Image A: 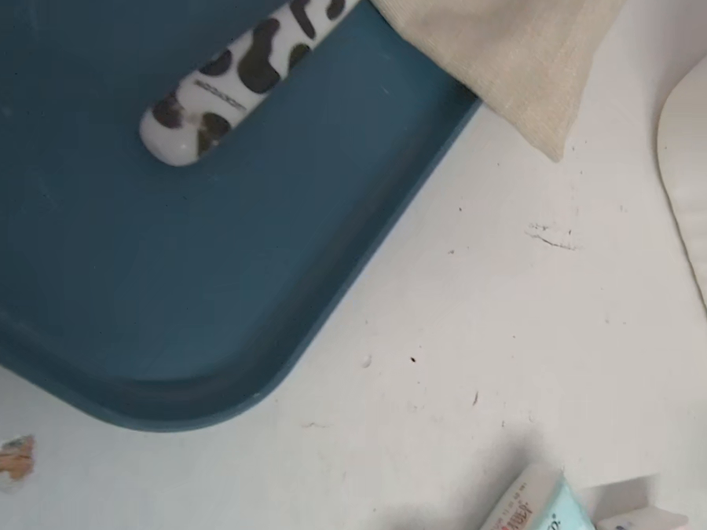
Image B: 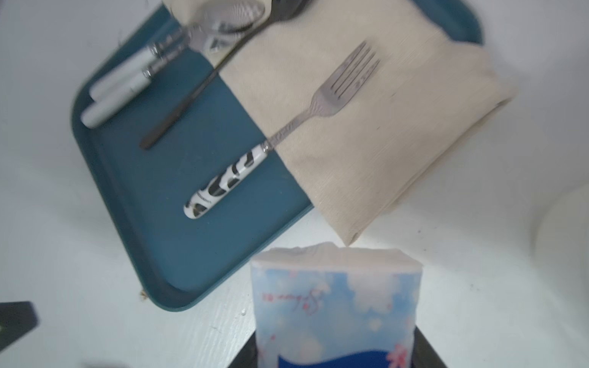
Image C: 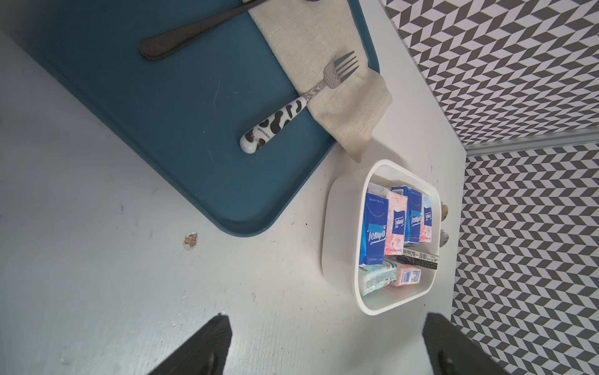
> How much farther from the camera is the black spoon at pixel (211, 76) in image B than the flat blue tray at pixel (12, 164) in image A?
66 millimetres
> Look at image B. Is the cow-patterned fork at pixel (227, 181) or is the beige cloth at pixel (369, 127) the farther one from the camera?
The cow-patterned fork
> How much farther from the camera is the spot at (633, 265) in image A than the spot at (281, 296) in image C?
48 millimetres
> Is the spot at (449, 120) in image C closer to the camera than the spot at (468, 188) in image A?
No
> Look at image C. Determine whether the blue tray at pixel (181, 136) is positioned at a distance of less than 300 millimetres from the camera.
Yes
